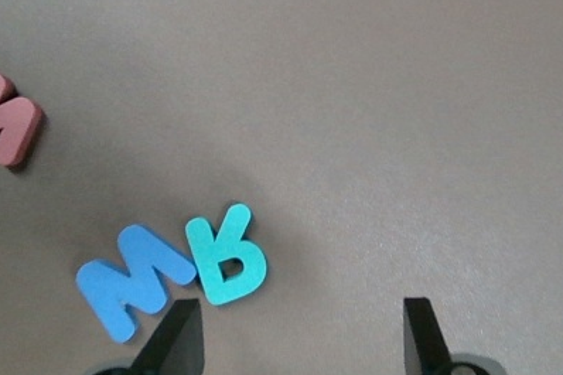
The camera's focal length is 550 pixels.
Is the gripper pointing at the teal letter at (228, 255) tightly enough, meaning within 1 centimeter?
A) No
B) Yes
A) No
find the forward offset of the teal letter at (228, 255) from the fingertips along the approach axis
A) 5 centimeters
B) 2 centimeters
A) 5 centimeters
